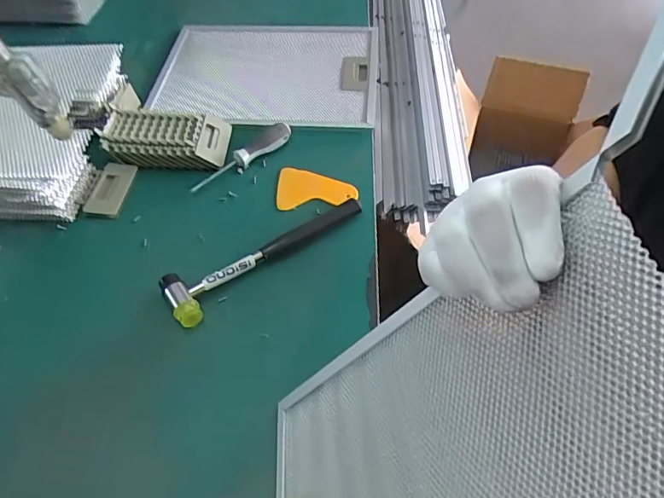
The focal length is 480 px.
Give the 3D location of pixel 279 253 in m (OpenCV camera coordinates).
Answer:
(-0.060, 0.005, 0.548)

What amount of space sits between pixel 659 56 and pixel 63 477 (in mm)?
511

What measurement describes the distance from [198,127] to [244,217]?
6.68 inches

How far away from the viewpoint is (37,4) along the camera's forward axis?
776 mm

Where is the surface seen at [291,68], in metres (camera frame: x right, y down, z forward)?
(-0.076, -0.337, 0.901)

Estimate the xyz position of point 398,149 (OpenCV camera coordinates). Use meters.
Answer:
(0.172, -0.255, 1.235)

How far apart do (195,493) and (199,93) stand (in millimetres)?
742

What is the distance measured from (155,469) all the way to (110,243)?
266mm

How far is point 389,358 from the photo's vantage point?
337 mm

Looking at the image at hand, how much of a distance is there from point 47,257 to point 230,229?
0.212 meters

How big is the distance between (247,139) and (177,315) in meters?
0.304

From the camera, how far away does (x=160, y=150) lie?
0.621 meters

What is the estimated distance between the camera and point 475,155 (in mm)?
1346

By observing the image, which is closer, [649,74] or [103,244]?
[649,74]

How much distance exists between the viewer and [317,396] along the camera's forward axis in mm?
397

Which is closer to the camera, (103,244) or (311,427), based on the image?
(311,427)

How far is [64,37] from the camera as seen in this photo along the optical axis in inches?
33.60

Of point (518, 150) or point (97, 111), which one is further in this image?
point (518, 150)

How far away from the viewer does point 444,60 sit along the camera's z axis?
3.694ft

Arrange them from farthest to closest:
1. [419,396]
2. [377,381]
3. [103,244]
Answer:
1. [103,244]
2. [377,381]
3. [419,396]

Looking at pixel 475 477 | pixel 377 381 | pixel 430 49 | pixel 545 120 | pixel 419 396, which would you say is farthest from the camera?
pixel 545 120

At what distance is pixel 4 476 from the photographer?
40.2 cm

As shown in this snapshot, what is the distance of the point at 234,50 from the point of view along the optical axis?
0.851 metres
